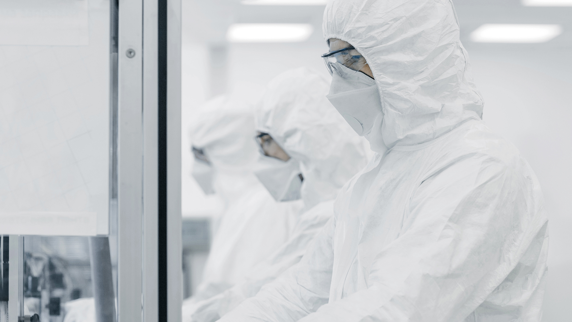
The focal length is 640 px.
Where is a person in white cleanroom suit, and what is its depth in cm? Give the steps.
Pixel: (317, 168)
Opposite edges: (217, 319), (327, 80)
Span in the image = sqrt((327 - 217)**2 + (319 - 80)**2) = 263 px
True span ~ 60.2 cm
Depth = focal length * true span / span in the image = 640 * 60.2 / 263 = 146.5 cm
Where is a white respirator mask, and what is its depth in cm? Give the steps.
Pixel: (358, 104)
Opposite edges: (336, 63), (384, 151)
Span in the image = sqrt((384 - 336)**2 + (151 - 63)**2) = 100 px
True span ~ 15.2 cm
Depth = focal length * true span / span in the image = 640 * 15.2 / 100 = 97.3 cm
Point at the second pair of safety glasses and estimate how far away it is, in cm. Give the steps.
Pixel: (343, 60)
Opposite edges: (323, 61), (365, 59)
Span in the image = sqrt((365 - 323)**2 + (61 - 59)**2) = 42 px
True span ~ 6.2 cm
Depth = focal length * true span / span in the image = 640 * 6.2 / 42 = 94.5 cm
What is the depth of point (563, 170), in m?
1.608
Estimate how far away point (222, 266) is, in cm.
172.2
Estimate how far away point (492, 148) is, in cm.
85.9
